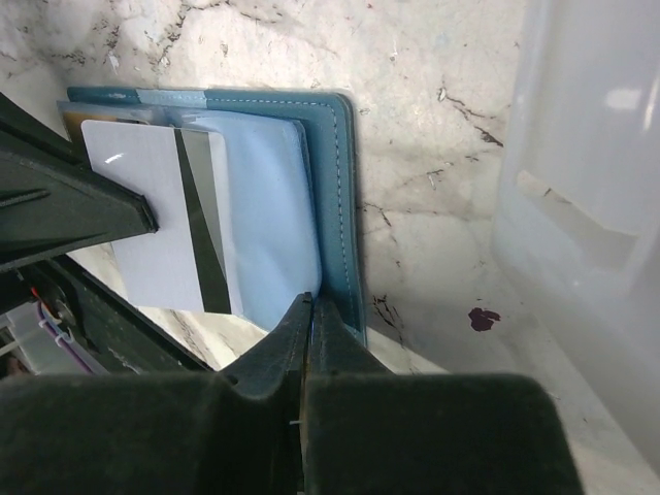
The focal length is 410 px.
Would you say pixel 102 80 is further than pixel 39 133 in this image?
Yes

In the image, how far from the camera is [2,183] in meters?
0.144

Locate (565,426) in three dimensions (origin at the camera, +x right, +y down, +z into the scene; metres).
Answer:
(0.068, 0.052, 0.117)

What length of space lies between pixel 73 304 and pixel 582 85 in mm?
420

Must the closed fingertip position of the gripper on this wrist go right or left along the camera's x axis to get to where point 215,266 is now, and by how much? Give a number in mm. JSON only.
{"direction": "left", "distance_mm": 43}

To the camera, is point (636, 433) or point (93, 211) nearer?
point (636, 433)

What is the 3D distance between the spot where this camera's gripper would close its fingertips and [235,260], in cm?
3.9

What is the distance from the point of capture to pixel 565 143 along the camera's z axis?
0.084m

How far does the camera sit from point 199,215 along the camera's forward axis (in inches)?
6.09

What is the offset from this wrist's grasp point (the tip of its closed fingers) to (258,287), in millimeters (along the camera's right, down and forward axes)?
(-24, -5, 13)

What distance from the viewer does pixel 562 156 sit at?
8.5 centimetres

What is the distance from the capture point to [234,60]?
0.126 metres

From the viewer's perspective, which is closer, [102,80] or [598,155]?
[598,155]

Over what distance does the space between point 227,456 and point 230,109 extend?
11.7cm

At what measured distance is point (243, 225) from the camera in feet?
0.491

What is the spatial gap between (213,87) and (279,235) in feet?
0.182

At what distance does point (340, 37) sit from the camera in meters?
0.102

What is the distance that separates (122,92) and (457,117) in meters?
0.143

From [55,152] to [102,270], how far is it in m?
0.163

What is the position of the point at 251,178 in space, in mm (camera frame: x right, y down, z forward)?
(-28, -24, 136)

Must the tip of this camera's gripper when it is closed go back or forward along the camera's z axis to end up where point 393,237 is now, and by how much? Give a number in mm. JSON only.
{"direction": "back", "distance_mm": 26}

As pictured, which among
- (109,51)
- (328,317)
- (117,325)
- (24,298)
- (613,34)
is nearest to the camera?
(613,34)

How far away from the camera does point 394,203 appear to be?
0.117 metres

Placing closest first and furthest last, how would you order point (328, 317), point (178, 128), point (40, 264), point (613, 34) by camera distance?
1. point (613, 34)
2. point (328, 317)
3. point (178, 128)
4. point (40, 264)

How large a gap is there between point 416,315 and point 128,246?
12.2 cm

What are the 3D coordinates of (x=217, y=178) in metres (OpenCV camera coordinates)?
(-0.042, -0.026, 0.144)

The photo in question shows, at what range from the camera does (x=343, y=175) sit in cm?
12.0
